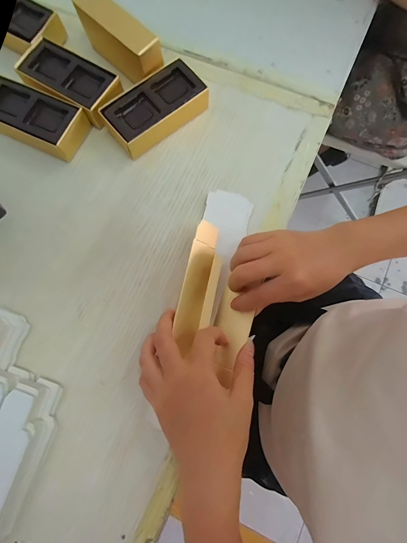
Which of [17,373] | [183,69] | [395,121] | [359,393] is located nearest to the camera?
[359,393]

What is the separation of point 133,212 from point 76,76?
17.6cm

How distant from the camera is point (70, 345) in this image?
284 mm

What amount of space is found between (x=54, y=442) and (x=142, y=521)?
4.27 inches

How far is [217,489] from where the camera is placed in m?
0.199

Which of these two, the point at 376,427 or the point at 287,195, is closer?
the point at 376,427

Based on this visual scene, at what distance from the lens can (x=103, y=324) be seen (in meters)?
0.289

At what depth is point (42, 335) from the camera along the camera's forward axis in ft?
0.942

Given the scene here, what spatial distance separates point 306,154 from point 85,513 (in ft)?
1.420

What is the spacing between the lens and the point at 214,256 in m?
0.283

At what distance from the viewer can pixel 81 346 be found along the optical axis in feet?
0.935

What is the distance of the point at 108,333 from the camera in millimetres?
287

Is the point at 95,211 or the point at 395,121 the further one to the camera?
the point at 395,121

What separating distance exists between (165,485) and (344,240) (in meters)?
0.283

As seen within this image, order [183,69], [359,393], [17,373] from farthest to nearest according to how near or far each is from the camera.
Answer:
1. [183,69]
2. [17,373]
3. [359,393]

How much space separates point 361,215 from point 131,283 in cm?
103.5

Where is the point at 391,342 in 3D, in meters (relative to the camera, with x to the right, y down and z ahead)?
(0.161, 0.061, 0.236)

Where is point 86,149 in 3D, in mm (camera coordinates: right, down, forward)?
(-141, -147, 334)

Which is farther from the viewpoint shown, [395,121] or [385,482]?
[395,121]

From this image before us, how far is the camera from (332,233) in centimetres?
26.5

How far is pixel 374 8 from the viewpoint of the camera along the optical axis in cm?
37.0

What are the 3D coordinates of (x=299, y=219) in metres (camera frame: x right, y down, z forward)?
(0.377, -0.202, 1.086)

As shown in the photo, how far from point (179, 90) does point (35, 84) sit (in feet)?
0.550
